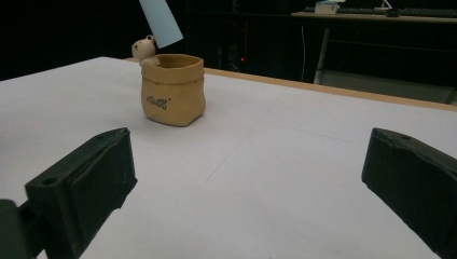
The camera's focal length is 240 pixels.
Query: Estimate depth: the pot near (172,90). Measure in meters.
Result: Maybe 0.276 m.
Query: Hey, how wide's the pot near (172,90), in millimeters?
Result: 78 mm wide.
